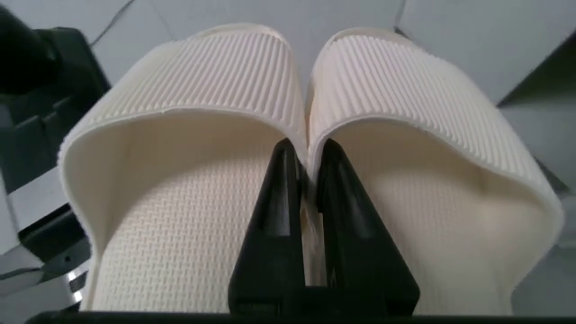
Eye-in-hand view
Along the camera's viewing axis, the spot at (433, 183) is 14.7 cm out.
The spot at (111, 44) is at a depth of 104.7 cm.
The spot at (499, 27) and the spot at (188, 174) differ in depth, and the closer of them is the spot at (188, 174).
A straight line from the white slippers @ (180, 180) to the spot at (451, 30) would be 57.5 cm long.
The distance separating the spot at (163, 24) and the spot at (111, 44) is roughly 22.0 cm.
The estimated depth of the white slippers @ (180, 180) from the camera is 15.7 cm.
